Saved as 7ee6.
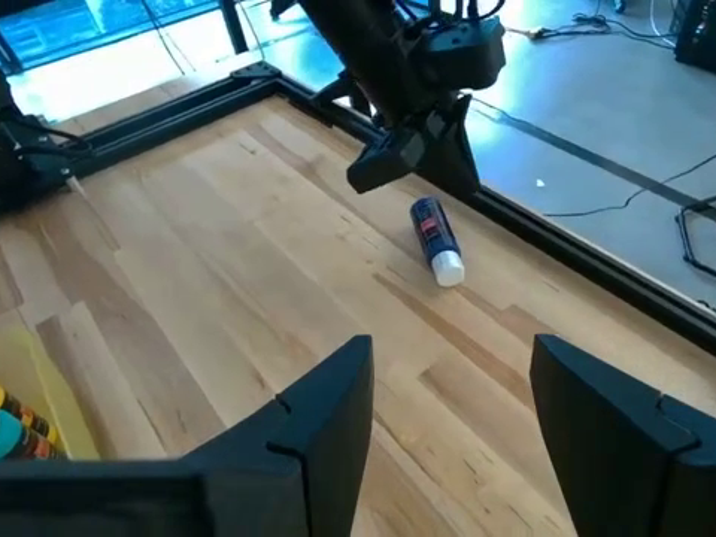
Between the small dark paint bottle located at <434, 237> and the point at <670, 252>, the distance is 5ft.
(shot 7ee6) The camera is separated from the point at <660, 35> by 8ft.
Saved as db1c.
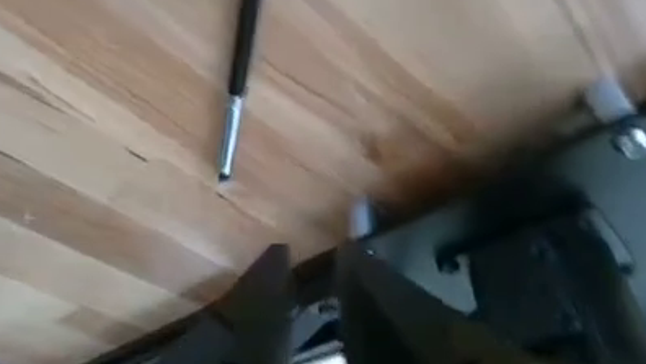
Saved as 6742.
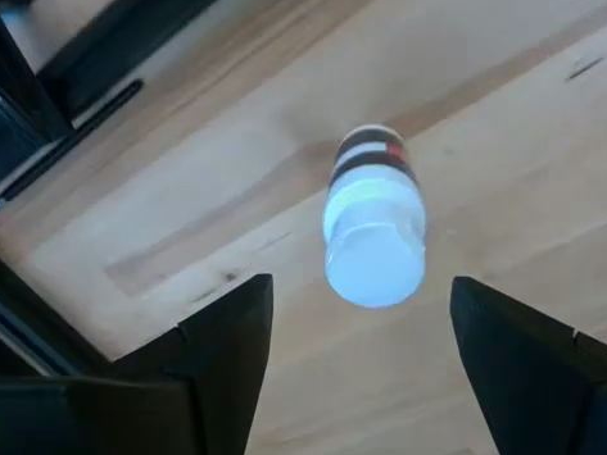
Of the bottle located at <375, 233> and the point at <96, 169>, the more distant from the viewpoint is the point at <96, 169>.
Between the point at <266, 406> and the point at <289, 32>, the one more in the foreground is the point at <289, 32>.
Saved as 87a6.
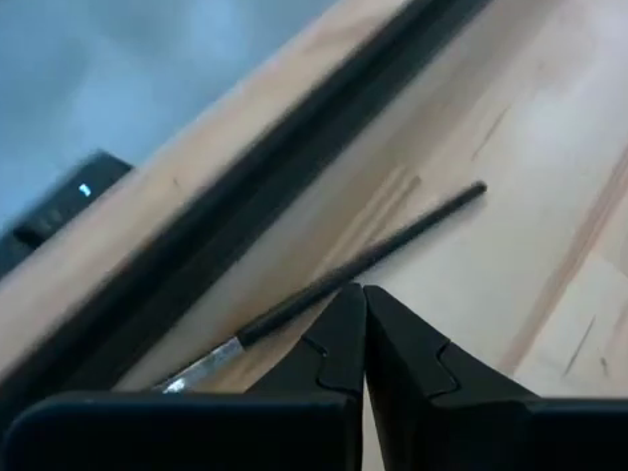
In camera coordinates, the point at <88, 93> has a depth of 3ft.
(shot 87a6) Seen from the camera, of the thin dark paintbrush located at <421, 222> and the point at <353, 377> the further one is the thin dark paintbrush located at <421, 222>.
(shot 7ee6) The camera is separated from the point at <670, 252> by 5ft.
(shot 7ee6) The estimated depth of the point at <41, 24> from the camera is 11ft.
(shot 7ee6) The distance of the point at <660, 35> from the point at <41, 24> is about 12ft.
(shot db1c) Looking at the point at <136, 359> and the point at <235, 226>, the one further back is the point at <136, 359>.
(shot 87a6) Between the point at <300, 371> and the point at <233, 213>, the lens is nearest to the point at <300, 371>.
